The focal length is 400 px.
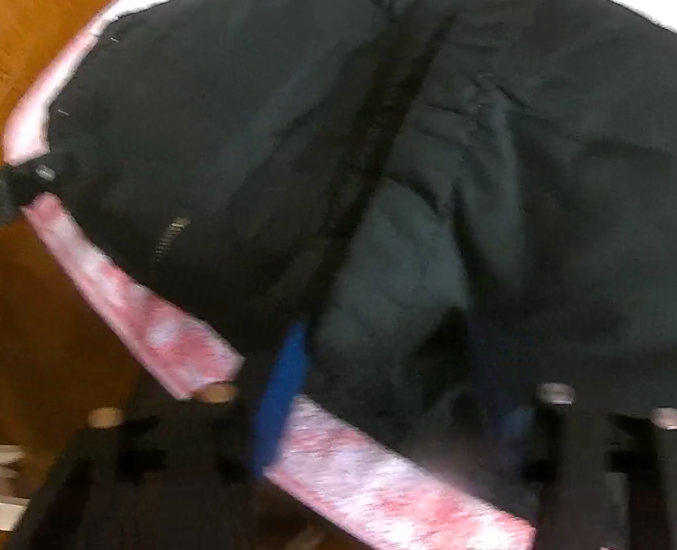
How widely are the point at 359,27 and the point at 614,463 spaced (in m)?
0.25

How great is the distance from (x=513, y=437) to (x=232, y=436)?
0.184ft

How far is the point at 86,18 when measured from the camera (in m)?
1.10

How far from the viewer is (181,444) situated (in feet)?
0.23

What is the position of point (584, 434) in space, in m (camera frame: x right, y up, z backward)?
(0.048, -0.034, -0.064)

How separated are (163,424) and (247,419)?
0.063 feet

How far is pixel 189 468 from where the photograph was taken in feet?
0.21

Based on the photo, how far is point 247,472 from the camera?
0.223 ft

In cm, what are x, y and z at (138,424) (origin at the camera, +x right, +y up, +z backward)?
(-4.6, -3.4, -7.7)

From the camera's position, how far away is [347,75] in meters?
0.20

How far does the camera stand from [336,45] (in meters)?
0.21

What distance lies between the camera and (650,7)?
0.640 feet

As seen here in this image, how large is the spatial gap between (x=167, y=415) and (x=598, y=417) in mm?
94

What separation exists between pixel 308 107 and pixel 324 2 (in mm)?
95

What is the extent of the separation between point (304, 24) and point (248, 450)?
0.25m

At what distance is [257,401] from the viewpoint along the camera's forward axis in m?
0.08

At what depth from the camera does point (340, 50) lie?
0.21m

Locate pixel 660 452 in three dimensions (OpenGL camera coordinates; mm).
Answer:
(61, -38, -54)
